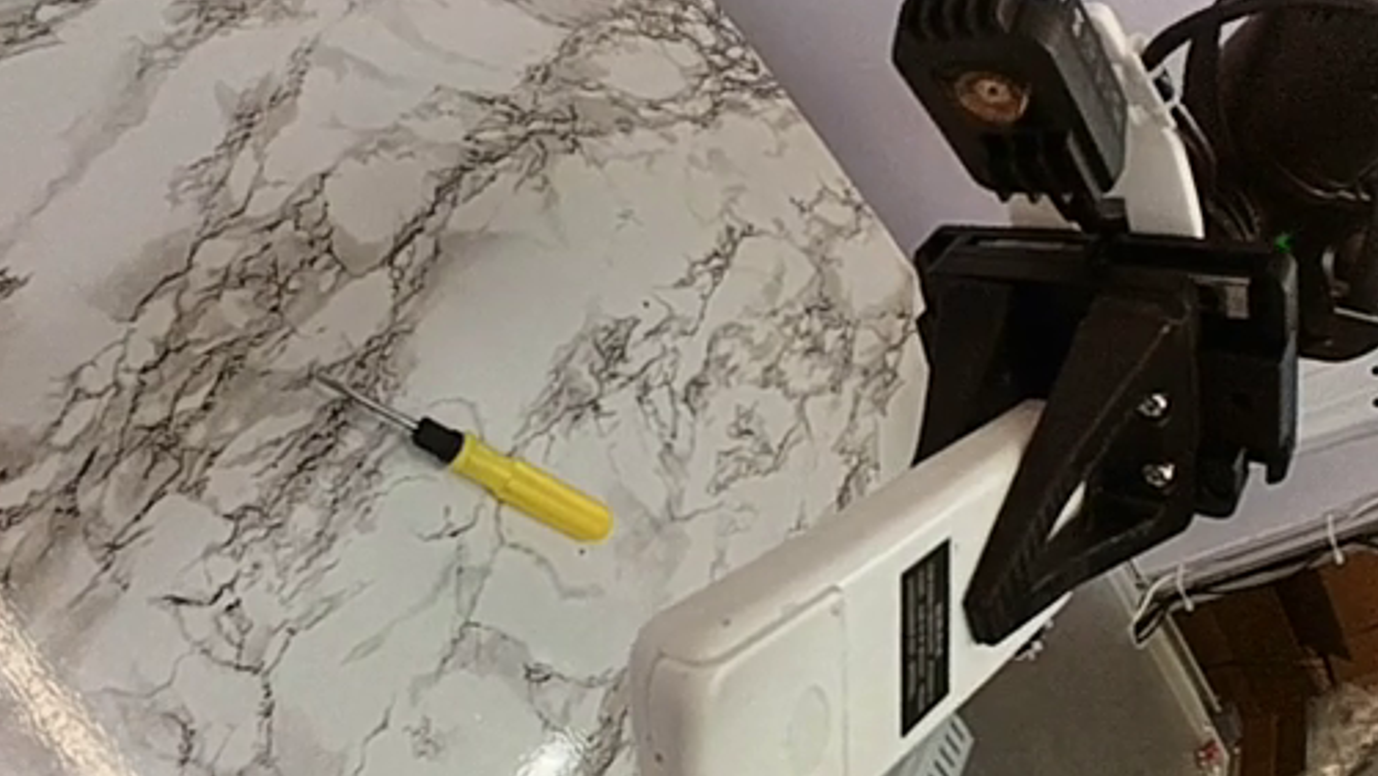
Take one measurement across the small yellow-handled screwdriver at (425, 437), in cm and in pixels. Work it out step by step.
True size ~ 13.9 cm
Edge pixels: (325, 387), (608, 529)
Size in the image = sqrt((608 - 325)**2 + (529 - 387)**2) = 317 px
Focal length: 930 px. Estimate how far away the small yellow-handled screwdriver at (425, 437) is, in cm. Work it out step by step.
Distance from the camera = focal length * true size / size in the image = 930 * 13.9 / 317 = 40.8 cm
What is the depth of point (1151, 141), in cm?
18.7
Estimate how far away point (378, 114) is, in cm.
42.4
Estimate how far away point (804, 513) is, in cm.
53.4
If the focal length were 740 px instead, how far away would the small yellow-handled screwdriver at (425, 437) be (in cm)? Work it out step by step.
Distance from the camera = focal length * true size / size in the image = 740 * 13.9 / 317 = 32.4 cm
